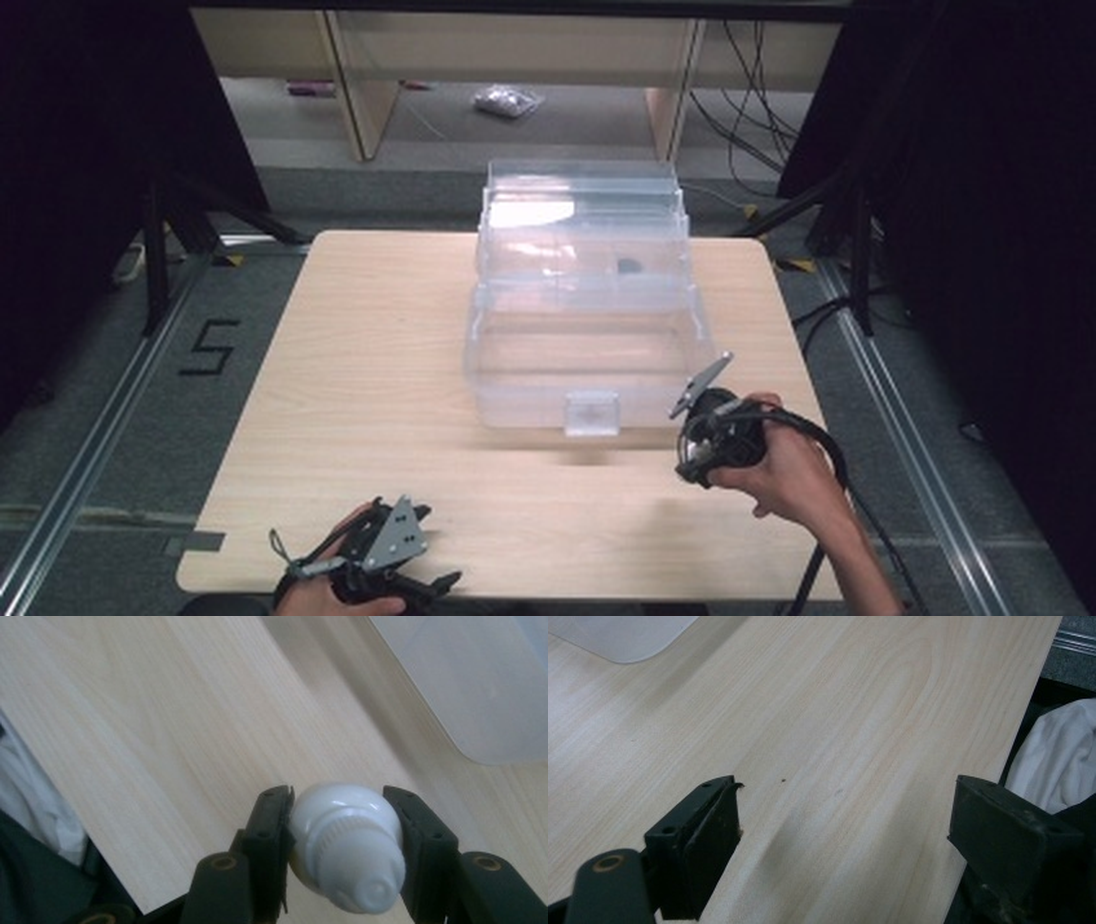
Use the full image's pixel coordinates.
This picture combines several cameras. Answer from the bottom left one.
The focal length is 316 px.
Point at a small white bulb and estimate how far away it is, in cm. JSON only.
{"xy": [347, 845], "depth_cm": 7.0}
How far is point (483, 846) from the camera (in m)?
0.20
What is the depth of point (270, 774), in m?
0.19
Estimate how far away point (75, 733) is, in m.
0.19
